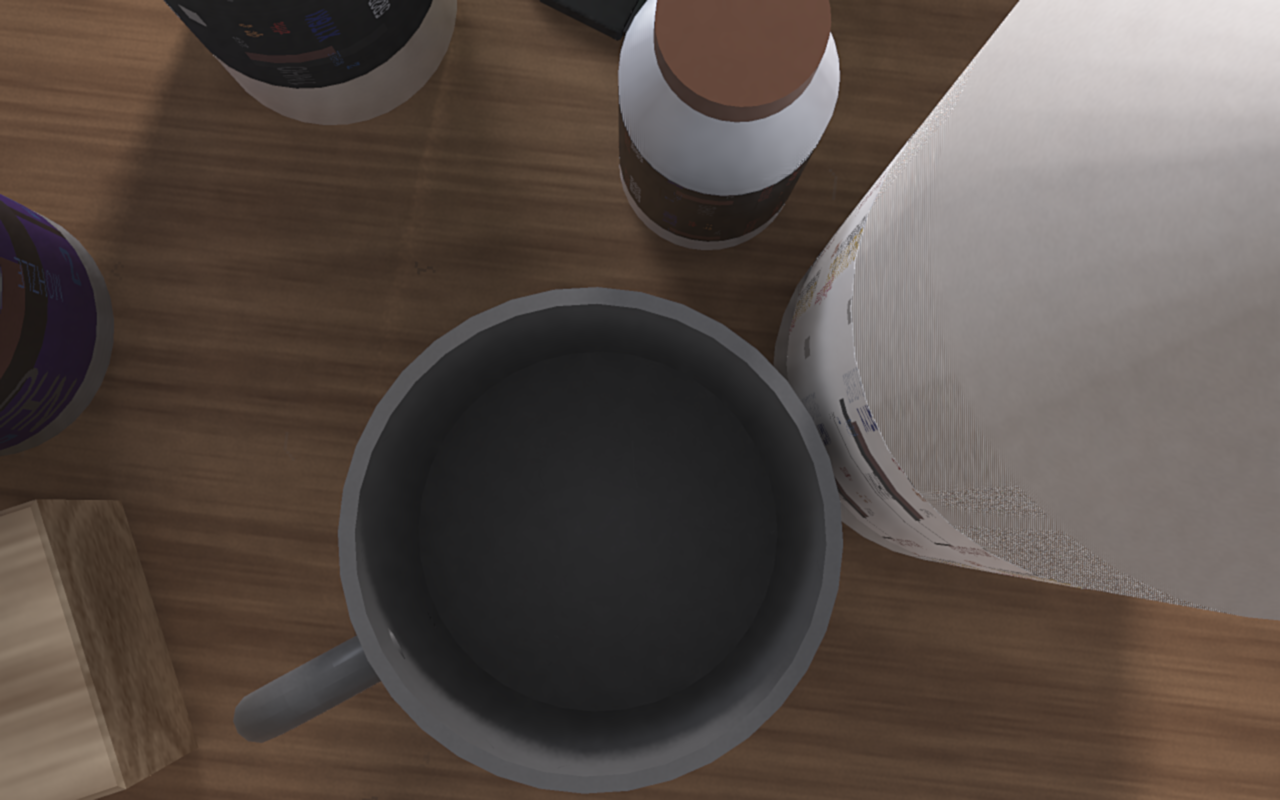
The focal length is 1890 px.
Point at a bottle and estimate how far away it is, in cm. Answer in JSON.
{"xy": [722, 112], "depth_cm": 32.5}
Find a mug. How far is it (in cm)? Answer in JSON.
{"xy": [580, 545], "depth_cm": 44.4}
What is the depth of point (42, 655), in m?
0.38
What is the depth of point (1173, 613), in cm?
44.9
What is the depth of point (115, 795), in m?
0.44
